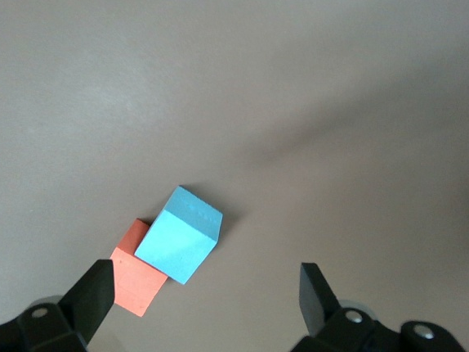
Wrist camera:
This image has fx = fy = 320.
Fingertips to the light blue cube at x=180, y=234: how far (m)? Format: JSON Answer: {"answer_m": 0.139}
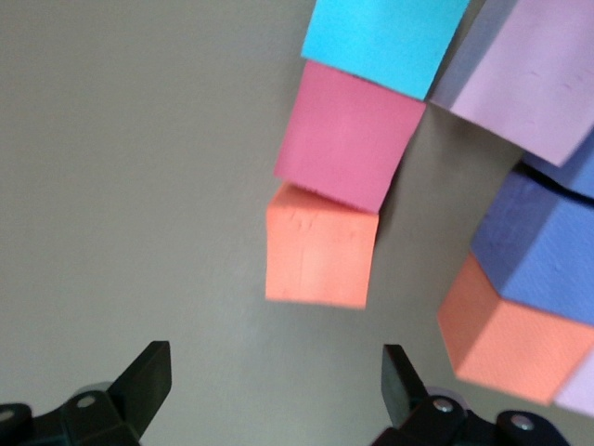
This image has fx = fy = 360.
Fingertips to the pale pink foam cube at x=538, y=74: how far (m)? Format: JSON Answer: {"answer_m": 0.172}
